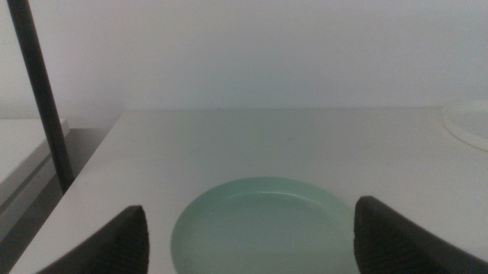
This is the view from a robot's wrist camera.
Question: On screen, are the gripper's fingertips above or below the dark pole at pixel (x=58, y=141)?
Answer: below

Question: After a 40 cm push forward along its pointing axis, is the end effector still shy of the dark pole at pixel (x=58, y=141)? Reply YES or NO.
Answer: NO

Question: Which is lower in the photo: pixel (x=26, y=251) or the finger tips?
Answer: pixel (x=26, y=251)

